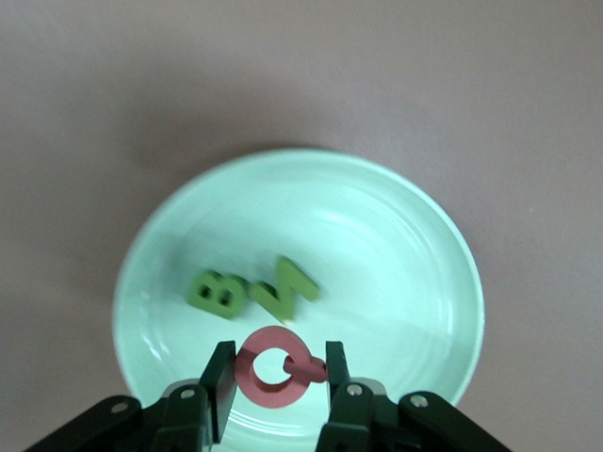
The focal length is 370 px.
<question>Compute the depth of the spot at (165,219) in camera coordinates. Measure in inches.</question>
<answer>approx. 7.0 in</answer>
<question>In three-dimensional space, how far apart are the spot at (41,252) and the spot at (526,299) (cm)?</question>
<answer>approx. 28.5 cm</answer>
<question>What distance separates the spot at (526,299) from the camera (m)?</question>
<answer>approx. 0.222 m</answer>
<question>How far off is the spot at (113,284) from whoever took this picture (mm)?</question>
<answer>approx. 207 mm</answer>
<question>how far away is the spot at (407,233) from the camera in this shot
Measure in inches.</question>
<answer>approx. 7.8 in</answer>
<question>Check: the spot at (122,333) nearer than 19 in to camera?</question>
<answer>yes</answer>
